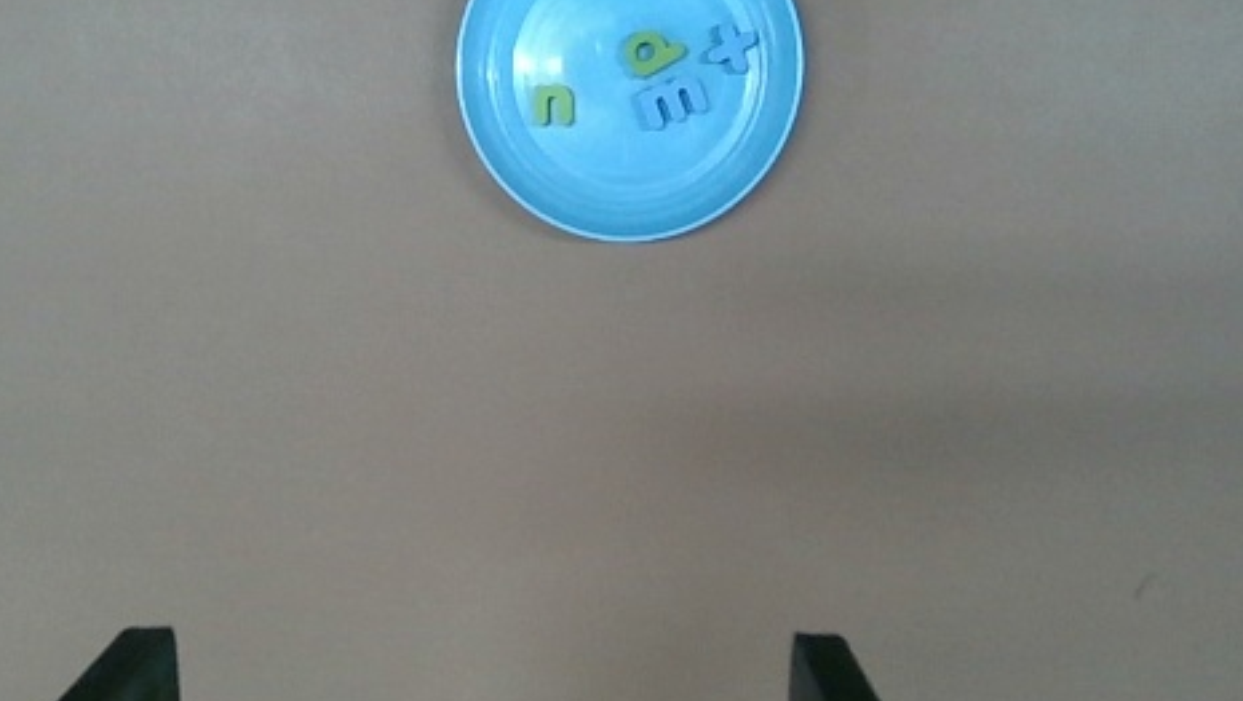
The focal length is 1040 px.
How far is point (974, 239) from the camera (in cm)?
62.6
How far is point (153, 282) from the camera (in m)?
0.645
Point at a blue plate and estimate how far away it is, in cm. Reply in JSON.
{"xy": [632, 28], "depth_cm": 60.3}
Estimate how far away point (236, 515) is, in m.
0.667
